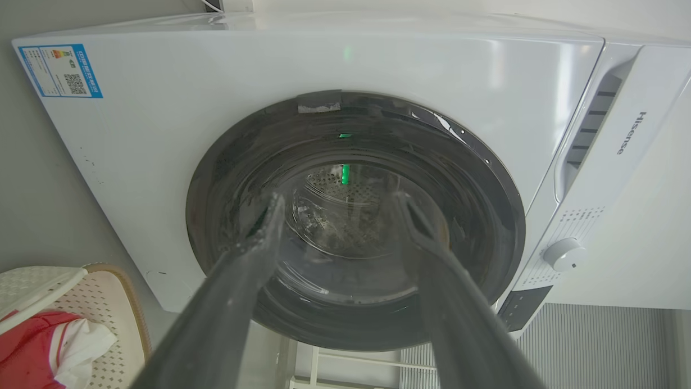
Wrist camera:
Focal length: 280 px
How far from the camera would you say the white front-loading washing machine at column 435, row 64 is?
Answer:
28.5 centimeters or so.
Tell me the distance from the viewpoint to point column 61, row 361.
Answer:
The depth is 37.2 centimeters.
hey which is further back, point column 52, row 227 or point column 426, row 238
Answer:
I think point column 52, row 227.
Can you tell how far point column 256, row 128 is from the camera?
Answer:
The depth is 31.8 centimeters.
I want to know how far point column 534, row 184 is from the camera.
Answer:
Around 36.5 centimeters.
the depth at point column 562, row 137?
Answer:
32.5 centimeters or so.
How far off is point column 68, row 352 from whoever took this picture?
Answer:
Roughly 38.1 centimeters from the viewpoint.
